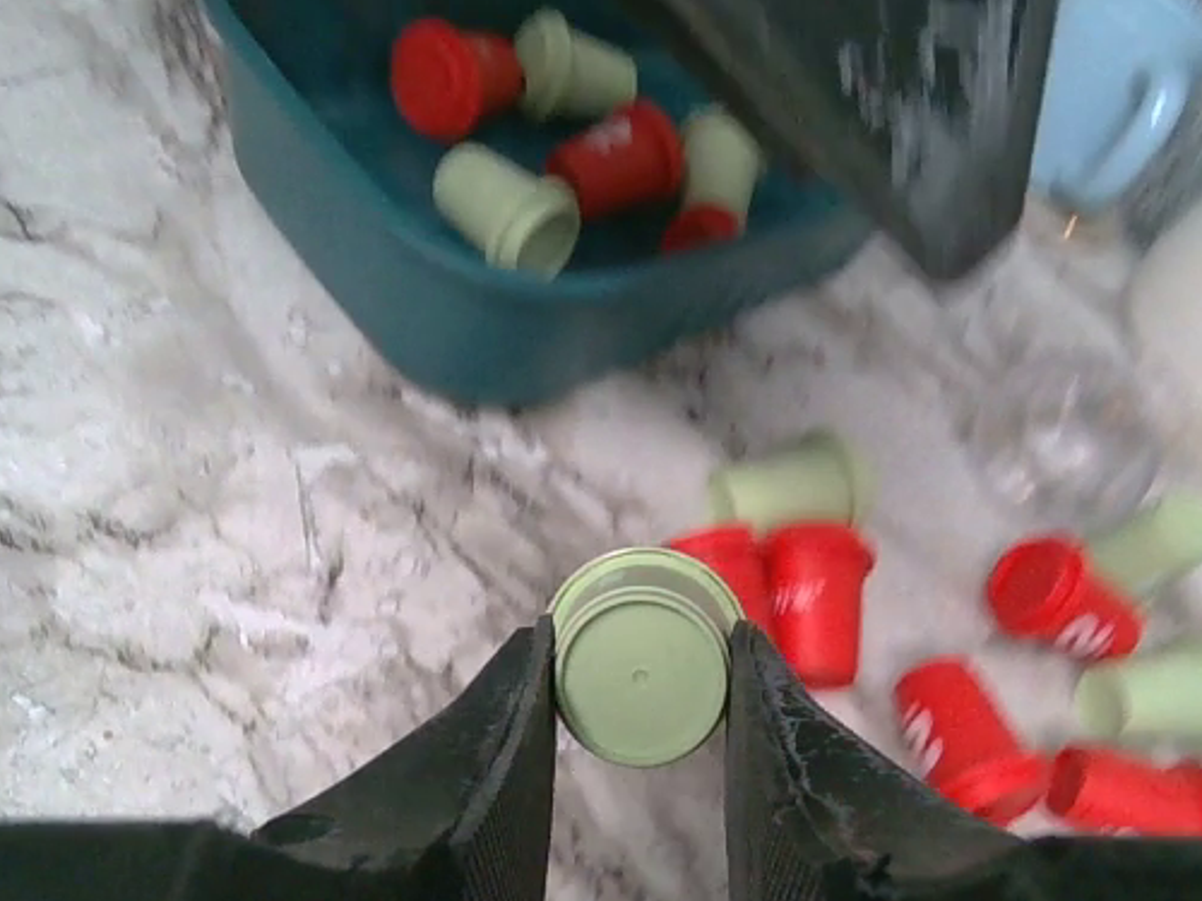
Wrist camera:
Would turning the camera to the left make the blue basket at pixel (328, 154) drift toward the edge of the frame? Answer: No.
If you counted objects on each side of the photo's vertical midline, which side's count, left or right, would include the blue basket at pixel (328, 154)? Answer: Left.
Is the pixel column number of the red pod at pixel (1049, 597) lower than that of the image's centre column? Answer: No.
